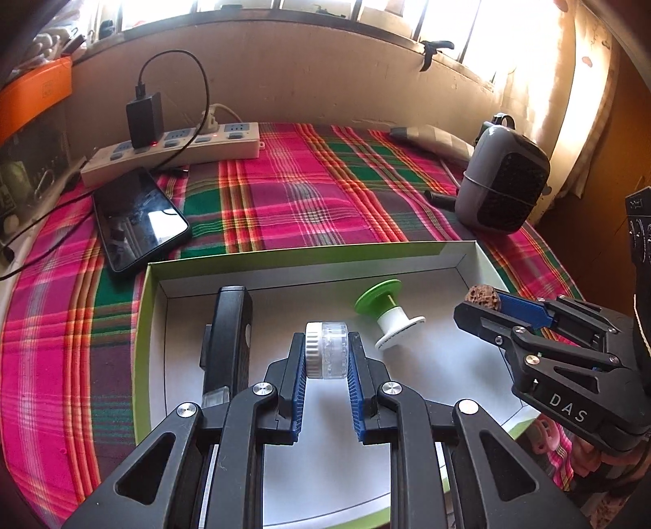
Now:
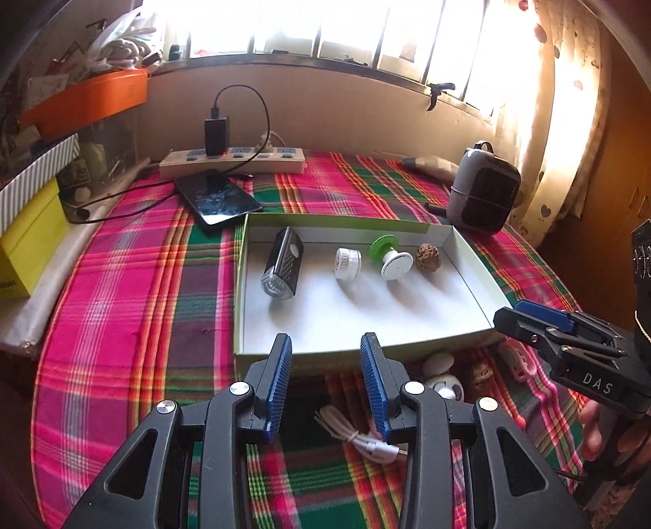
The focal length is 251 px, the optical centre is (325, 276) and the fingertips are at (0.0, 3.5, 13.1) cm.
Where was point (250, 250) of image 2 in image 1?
[169, 314]
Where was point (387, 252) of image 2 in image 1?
[387, 310]
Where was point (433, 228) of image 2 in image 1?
[450, 247]
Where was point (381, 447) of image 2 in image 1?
out of view
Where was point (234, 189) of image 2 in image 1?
[157, 198]
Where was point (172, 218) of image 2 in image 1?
[83, 256]
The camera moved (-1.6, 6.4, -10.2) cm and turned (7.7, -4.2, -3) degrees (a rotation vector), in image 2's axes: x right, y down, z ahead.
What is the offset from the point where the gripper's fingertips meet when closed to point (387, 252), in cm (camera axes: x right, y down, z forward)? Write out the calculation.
Match in image 1: (387, 310)
Lens distortion: small
With the camera's turn undone = (387, 310) rotated by (-7.7, 4.2, 3) degrees = (406, 350)
Shift in y = 350 - 252 = 98 px
Pixels from centre = 350 - 276 = 74 px
Depth = (focal length * move down - pixels from centre * move ahead) / shift = (251 * 6.4 - 74 * (-10.2)) / 98 = (1606.4 - (-754.8)) / 98 = 2361.2 / 98 = 24.1 cm
Right of the camera: about 6.1 cm
Down from the camera: about -2.4 cm
From the fingertips = (right, down, depth) - fingertips = (6.1, -2.4, 24.1) - (0.0, 3.5, 13.1) = (6.1, -5.9, 11.0) cm
Would closing now pinch that exact spot? no
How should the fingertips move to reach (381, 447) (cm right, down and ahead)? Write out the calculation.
Match in image 1: out of view, so can't triangulate
Estimated depth: about 12.0 cm
Right of the camera: about 3.3 cm
Down from the camera: about 10.0 cm
From the fingertips = (right, down, depth) - fingertips = (3.3, 10.0, 12.0) - (0.0, 3.5, 13.1) = (3.3, 6.5, -1.1) cm
Would closing now pinch that exact spot? no
